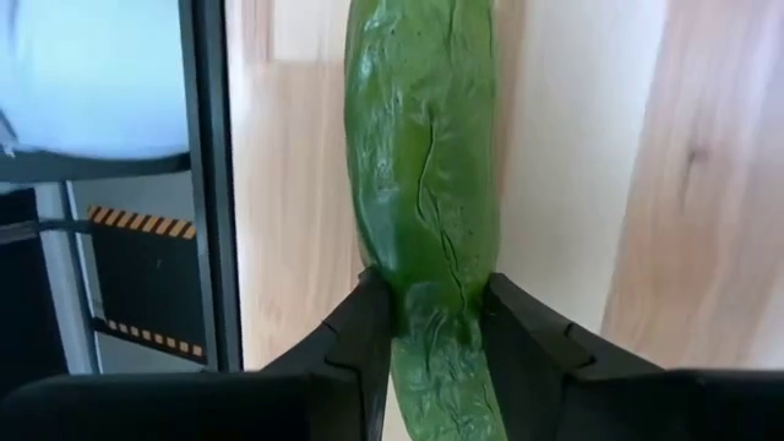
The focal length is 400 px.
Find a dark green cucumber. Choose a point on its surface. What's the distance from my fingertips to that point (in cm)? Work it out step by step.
Where the fingertips would meet: pixel (436, 290), depth ≈ 10.9 cm
Dark green cucumber: pixel (420, 61), depth ≈ 8.4 cm
Forward = object depth - fingertip depth = 8.4 - 10.9 = -2.5 cm
Right of the fingertips ≈ -0.6 cm
Down from the fingertips ≈ -5.3 cm
Straight-line distance = sqrt(forward^2 + right^2 + down^2) = sqrt((-2.5)^2 + (-0.6)^2 + (-5.3)^2) = 5.9 cm
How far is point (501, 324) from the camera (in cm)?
8.2
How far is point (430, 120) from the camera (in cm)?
8.6
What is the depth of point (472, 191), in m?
0.09
